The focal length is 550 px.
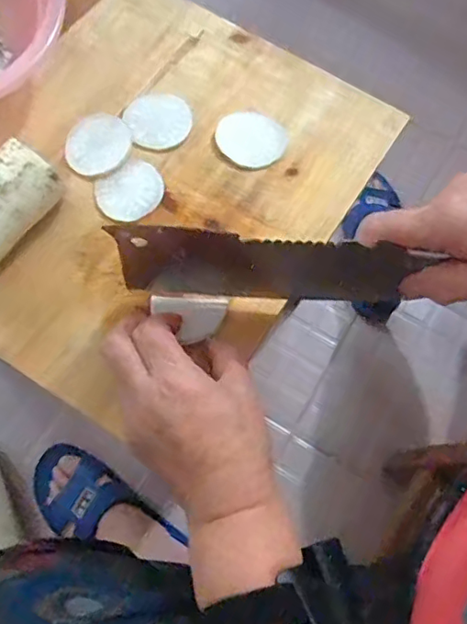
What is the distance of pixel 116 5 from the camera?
0.51 metres

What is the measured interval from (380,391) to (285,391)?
0.14 metres

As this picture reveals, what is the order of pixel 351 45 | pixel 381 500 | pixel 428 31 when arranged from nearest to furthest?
pixel 381 500 < pixel 351 45 < pixel 428 31

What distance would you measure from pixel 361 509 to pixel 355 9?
3.591 feet

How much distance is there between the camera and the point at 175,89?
0.47 metres

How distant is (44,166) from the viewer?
390mm

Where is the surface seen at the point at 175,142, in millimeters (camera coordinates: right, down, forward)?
(-47, -139, 450)

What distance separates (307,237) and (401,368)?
473mm

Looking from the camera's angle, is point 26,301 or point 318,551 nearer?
point 318,551

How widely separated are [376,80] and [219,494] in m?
1.07

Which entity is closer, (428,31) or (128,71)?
(128,71)

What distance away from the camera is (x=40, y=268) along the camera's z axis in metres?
0.42

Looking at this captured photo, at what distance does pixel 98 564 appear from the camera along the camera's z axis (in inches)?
14.61

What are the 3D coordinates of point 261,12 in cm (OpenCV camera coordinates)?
(6.0, -64.9, 117.5)

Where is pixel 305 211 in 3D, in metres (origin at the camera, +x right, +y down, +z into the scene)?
(0.058, -0.080, 0.436)

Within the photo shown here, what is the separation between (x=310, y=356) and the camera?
2.771 ft

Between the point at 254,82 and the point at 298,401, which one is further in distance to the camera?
the point at 298,401

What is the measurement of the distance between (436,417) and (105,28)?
66.4 cm

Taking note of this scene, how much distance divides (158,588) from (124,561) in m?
0.04

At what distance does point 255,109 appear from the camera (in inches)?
18.35

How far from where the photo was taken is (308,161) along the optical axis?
451 mm

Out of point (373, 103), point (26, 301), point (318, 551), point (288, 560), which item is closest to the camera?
point (288, 560)

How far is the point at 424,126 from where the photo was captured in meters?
1.12
